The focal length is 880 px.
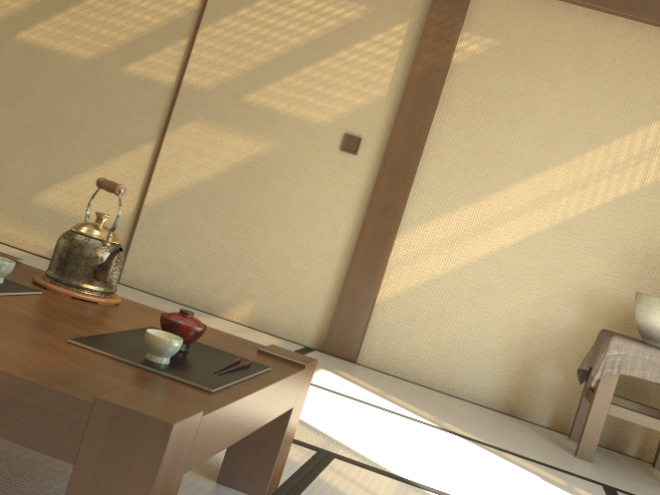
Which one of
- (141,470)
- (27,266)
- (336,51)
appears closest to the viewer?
(141,470)

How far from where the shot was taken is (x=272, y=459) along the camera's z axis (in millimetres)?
2200

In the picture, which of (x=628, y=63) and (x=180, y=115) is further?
(x=180, y=115)

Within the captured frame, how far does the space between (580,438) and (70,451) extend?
10.3 ft

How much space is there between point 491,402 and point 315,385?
1.32 m

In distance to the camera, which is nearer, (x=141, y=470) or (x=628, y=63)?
(x=141, y=470)

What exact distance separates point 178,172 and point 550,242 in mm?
2139

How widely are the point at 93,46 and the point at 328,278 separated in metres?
1.97

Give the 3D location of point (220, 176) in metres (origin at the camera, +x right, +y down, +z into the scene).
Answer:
(-0.62, -0.40, 5.09)

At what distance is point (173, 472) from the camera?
1.41 m

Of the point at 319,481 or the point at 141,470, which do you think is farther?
the point at 319,481

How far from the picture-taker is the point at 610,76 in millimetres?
4662

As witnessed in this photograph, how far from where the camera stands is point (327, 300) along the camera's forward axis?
494 centimetres

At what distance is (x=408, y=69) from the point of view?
4.89 m

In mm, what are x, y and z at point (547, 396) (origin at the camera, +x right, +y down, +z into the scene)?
(1164, 802, 4682)

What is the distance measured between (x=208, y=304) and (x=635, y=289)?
236 centimetres

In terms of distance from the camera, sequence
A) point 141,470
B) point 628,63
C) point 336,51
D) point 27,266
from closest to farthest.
1. point 141,470
2. point 27,266
3. point 628,63
4. point 336,51

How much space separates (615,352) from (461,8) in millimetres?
2036

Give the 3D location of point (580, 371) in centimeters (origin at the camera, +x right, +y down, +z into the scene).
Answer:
(130, 65, 451)

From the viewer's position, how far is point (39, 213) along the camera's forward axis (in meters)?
5.33

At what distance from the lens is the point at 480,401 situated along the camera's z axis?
15.6 ft

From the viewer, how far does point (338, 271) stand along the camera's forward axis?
4.94 meters

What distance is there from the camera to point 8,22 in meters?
5.41
